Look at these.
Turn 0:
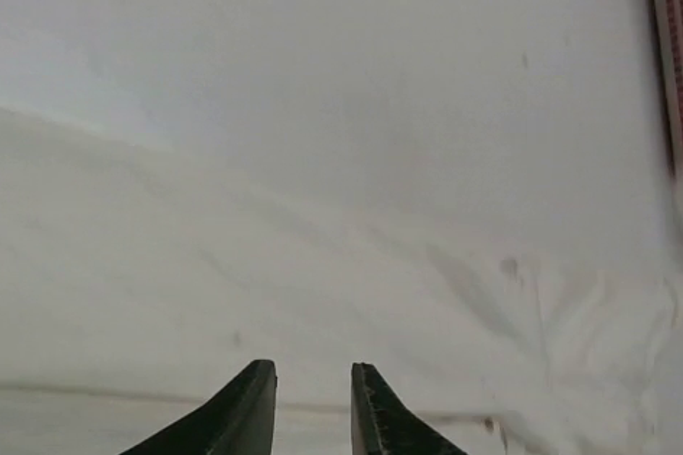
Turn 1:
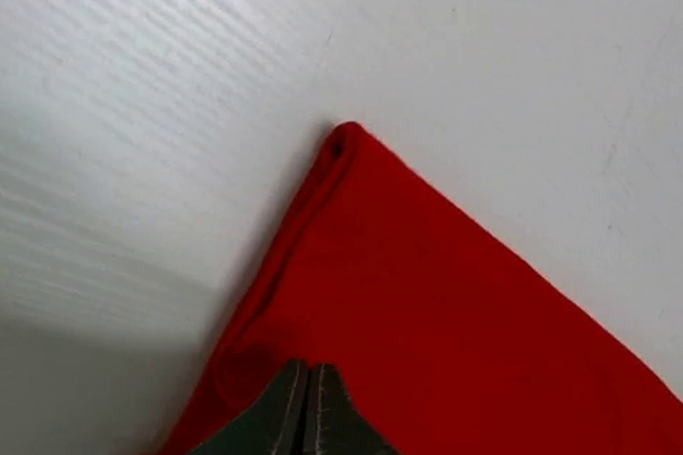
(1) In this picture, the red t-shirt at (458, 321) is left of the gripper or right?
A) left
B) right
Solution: B
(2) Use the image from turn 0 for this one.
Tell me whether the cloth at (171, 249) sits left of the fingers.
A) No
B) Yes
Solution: B
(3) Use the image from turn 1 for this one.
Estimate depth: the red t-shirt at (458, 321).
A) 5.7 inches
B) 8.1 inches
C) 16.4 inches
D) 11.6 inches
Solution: B
